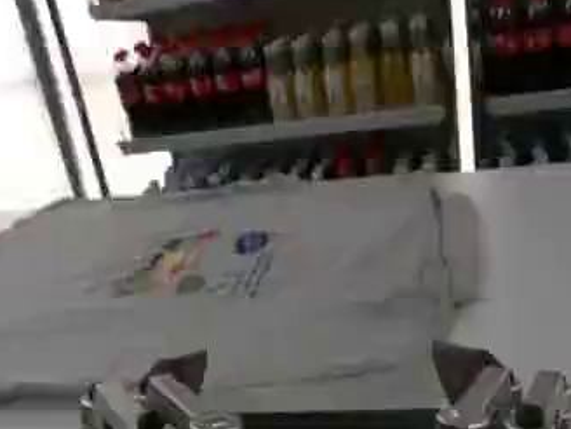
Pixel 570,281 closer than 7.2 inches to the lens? No.
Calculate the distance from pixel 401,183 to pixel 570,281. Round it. The real-world distance between pixel 401,183 and pixel 570,281 is approximately 11 inches.
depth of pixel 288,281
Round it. Measured from the camera, pixel 288,281 is 19 inches away.
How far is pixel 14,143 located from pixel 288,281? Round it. As the crow flies, pixel 14,143 to pixel 288,281 is 96 inches.
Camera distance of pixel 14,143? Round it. Pixel 14,143 appears at a camera distance of 102 inches.
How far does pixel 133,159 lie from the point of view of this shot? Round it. Looking through the camera, pixel 133,159 is about 95 inches away.
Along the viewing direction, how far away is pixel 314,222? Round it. From where the picture was taken, pixel 314,222 is about 24 inches away.
